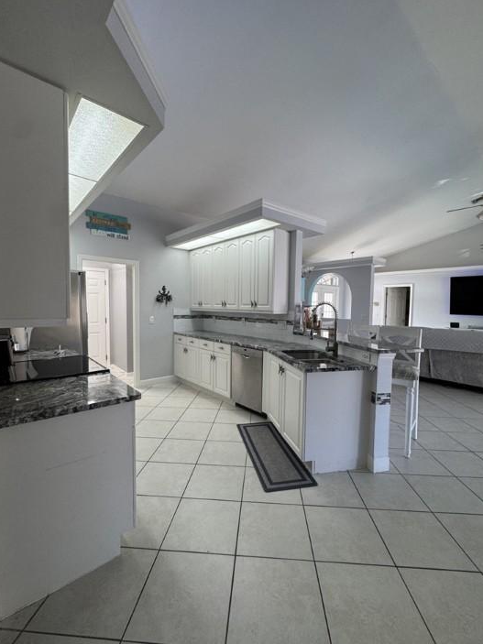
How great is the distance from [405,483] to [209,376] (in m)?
2.65

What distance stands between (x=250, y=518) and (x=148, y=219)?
14.2 ft

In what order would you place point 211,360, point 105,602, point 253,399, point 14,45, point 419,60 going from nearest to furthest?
1. point 14,45
2. point 105,602
3. point 419,60
4. point 253,399
5. point 211,360

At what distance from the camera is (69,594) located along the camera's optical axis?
1.33 metres

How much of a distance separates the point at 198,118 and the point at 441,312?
8.41 m

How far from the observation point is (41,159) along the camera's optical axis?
1171mm

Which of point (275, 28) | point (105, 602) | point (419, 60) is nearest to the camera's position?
point (105, 602)

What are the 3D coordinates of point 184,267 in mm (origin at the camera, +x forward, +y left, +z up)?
(5150, 1008, 961)

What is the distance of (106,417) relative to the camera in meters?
1.42

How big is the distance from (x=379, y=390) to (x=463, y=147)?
12.0 feet

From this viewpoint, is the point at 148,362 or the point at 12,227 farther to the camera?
the point at 148,362

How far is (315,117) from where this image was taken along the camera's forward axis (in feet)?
9.19

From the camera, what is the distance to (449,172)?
445 centimetres

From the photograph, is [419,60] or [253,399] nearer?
[419,60]

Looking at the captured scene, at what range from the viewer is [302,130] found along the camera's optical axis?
2952mm

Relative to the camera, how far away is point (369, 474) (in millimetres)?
2317

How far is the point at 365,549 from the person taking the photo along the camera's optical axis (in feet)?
5.21

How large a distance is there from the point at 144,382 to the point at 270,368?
2.53 meters

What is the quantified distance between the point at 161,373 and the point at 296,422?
3.11 metres

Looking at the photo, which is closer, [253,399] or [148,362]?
[253,399]

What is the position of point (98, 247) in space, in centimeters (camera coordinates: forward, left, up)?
(423, 208, 108)

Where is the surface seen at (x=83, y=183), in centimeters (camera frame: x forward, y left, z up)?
(221, 120, 105)

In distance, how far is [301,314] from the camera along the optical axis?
12.1 ft
